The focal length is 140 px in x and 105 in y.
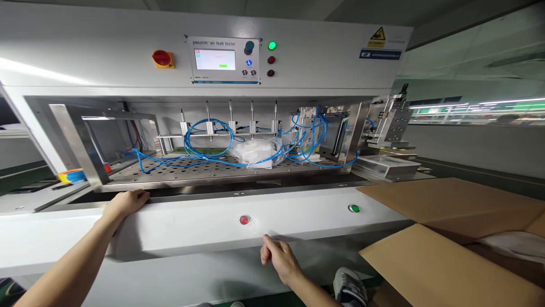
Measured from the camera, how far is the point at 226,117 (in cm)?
100.4

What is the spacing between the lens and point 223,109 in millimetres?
933

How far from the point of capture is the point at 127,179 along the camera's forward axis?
1.509ft

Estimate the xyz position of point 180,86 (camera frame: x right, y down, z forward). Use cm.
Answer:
(-37.0, -36.4, 51.2)

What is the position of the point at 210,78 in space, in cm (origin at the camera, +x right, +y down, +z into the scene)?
(-25.4, -41.1, 54.3)

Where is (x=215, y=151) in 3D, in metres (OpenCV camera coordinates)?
(-0.400, -0.019, 0.929)

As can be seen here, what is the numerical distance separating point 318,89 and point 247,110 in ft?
2.157

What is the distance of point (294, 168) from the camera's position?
69.0cm

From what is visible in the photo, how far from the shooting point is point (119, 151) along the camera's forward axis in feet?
2.613

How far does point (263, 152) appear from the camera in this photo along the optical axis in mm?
708

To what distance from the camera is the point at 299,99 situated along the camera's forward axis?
46.18 inches

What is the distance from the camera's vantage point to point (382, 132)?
0.741m

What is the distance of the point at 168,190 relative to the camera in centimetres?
90.8

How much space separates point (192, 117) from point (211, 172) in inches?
45.41

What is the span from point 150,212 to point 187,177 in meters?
0.199

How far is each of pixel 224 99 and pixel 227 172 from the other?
60.4 cm

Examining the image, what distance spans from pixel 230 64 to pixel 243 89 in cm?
12.9

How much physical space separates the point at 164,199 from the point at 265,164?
44.3 centimetres
